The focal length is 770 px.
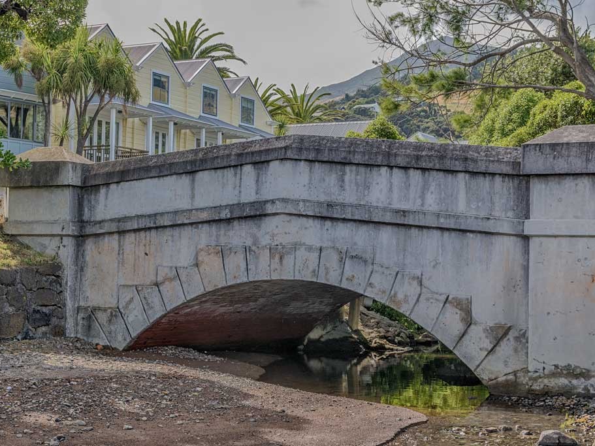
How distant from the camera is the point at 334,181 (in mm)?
9058

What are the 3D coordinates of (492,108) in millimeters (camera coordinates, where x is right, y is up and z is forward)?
(4569, 2674, 17967)

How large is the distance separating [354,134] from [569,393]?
11471 mm

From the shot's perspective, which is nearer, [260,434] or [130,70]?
[260,434]

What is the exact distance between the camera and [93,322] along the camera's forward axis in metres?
10.6

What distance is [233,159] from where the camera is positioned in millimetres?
9558

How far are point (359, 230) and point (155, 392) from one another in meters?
2.93

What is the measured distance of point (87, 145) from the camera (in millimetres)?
24442

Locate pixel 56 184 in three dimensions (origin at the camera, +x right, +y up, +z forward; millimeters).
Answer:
(-3387, 541, 10752)

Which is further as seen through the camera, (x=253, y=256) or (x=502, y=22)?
(x=502, y=22)

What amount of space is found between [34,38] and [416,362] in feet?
27.7

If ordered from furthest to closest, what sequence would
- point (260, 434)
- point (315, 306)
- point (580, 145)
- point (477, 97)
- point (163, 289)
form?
point (477, 97) → point (315, 306) → point (163, 289) → point (580, 145) → point (260, 434)

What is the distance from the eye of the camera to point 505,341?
833cm

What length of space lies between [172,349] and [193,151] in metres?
3.01

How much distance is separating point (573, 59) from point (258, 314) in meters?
7.95

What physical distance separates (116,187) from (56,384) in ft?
11.5

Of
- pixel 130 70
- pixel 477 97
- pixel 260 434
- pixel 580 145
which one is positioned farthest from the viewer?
pixel 130 70

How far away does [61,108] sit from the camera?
24.0 metres

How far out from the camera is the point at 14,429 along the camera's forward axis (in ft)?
20.6

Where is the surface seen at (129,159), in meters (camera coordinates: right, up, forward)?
(-2.27, 0.86, 10.35)

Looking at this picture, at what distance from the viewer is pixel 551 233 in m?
8.12

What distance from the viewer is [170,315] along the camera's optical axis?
1030cm

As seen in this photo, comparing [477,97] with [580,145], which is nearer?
[580,145]
